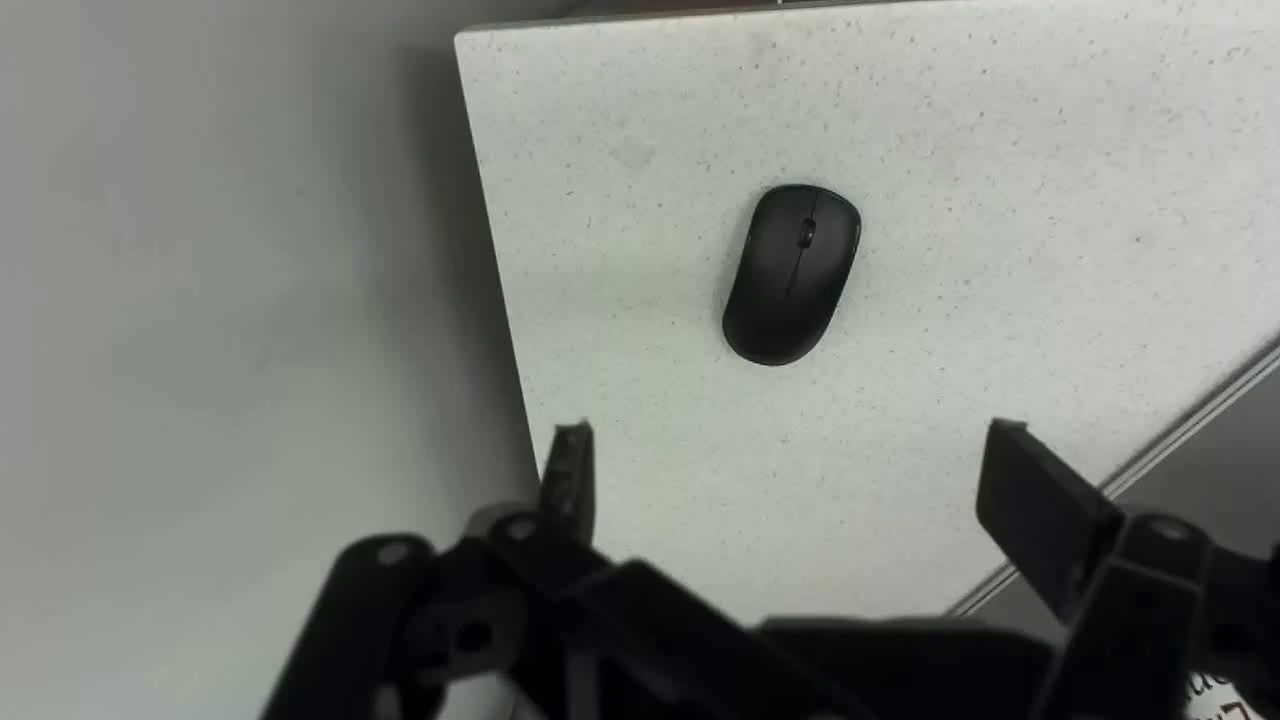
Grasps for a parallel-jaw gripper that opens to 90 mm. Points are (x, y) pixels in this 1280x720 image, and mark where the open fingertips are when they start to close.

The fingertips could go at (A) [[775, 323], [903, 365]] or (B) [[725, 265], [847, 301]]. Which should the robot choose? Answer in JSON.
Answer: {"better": "B", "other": "finger_hits_object"}

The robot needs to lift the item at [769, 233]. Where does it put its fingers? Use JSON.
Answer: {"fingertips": [[718, 265], [854, 301]]}

